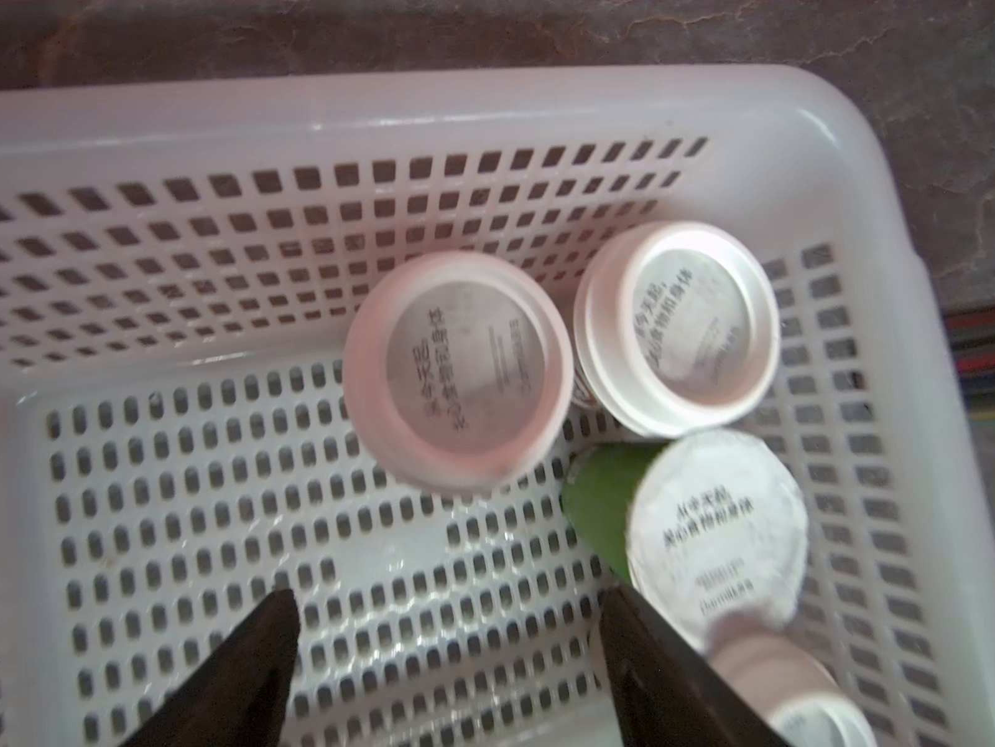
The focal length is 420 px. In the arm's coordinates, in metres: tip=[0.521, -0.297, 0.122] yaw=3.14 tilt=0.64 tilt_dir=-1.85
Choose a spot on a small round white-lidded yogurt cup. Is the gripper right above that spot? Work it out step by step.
Small round white-lidded yogurt cup: pixel (457, 351)
Going straight down, the gripper lands at: (408, 522)
Offset right in the picture: about 0.008 m
Offset up in the picture: about 0.061 m
Picture right, in the arm's axes = (cos(yaw), sin(yaw)) = (cos(3.14), sin(3.14)) = (-1.000, 0.002)
Picture up, in the arm's axes = (-sin(yaw), cos(yaw)) = (-0.002, -1.000)
Move = offset right * picture right + offset up * picture up = 0.008 * (-1.000, 0.002) + 0.061 * (-0.002, -1.000) = (-0.008, -0.061) m
New position = tip + move = (0.521, -0.297) + (-0.008, -0.061) = (0.513, -0.358) m
Length of the move = sqrt((-0.008)^2 + (-0.061)^2) = 0.062 m
Lined up (within 0.02 m)? 0.062 >= 0.02, so no
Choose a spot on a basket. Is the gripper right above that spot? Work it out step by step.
Basket: pixel (125, 253)
Going straight down, the gripper lands at: (408, 522)
Offset right in the picture: about -0.089 m
Offset up in the picture: about 0.087 m
Picture right, in the arm's axes = (cos(yaw), sin(yaw)) = (cos(3.14), sin(3.14)) = (-1.000, 0.002)
Picture up, in the arm's axes = (-sin(yaw), cos(yaw)) = (-0.002, -1.000)
Move = offset right * picture right + offset up * picture up = -0.089 * (-1.000, 0.002) + 0.087 * (-0.002, -1.000) = (0.089, -0.087) m
New position = tip + move = (0.521, -0.297) + (0.089, -0.087) = (0.610, -0.384) m
Length of the move = sqrt(0.089^2 + (-0.087)^2) = 0.124 m
Lined up (within 0.02 m)? 0.124 >= 0.02, so no
